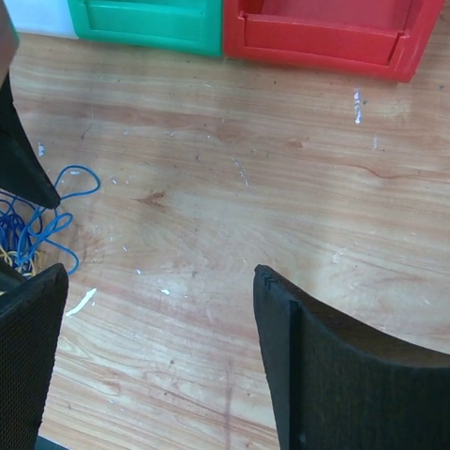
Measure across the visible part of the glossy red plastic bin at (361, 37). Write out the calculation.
True size ~ 11.8 cm
Opposite edges: (224, 40), (427, 40)
Apparent size = 427 - 224 = 203 px
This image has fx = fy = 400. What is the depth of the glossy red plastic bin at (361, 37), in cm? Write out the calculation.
Depth = focal length * true size / apparent size = 400 * 11.8 / 203 = 23.3 cm
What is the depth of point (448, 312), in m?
0.24
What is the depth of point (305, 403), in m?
0.09
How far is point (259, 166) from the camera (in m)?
0.29
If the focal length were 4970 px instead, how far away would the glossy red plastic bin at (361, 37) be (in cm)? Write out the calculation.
Depth = focal length * true size / apparent size = 4970 * 11.8 / 203 = 288.9 cm
